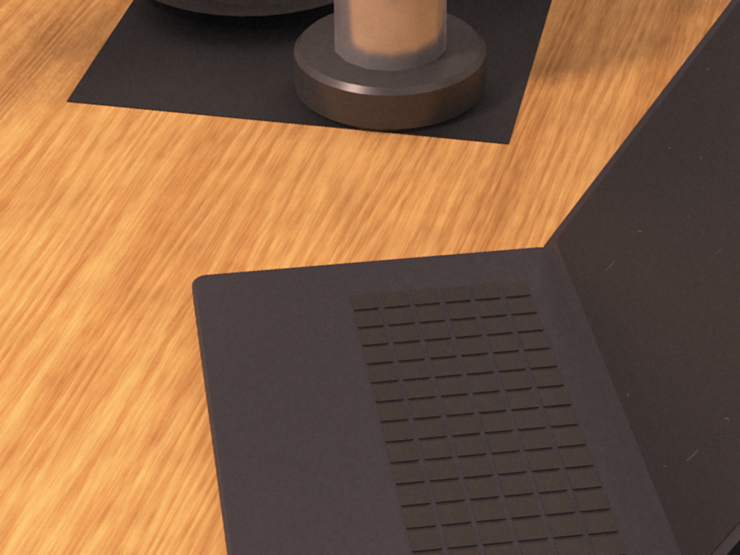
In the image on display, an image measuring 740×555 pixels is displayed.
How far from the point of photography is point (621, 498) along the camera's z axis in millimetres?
1174

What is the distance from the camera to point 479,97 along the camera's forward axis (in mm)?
1563

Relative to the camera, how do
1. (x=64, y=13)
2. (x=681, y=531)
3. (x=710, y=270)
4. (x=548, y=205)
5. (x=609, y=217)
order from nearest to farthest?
(x=681, y=531)
(x=710, y=270)
(x=609, y=217)
(x=548, y=205)
(x=64, y=13)

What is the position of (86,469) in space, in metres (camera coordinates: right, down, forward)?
(-0.160, 0.108, 1.217)

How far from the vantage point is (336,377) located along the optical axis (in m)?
1.268

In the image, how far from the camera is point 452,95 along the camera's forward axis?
1531mm

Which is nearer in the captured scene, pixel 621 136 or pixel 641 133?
pixel 641 133

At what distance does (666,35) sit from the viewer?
5.435 feet

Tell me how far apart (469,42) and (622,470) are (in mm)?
473

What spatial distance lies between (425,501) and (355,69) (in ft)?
1.502

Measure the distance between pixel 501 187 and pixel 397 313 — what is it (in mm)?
185

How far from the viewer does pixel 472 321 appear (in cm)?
131.4

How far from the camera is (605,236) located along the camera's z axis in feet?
4.342

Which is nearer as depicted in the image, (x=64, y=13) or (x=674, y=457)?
(x=674, y=457)

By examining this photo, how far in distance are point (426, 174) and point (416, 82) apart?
7.5 centimetres

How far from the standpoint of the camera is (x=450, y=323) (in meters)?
1.314

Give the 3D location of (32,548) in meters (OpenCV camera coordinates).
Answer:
(-0.181, 0.146, 1.160)
